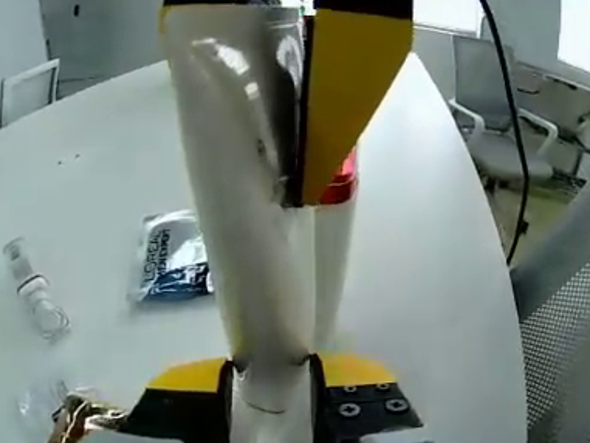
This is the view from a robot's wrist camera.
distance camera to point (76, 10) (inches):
85.2
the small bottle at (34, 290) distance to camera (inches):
7.5
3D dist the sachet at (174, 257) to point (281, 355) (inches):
7.1
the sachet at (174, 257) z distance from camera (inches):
10.2
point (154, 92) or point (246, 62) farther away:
point (154, 92)
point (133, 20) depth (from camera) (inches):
87.3
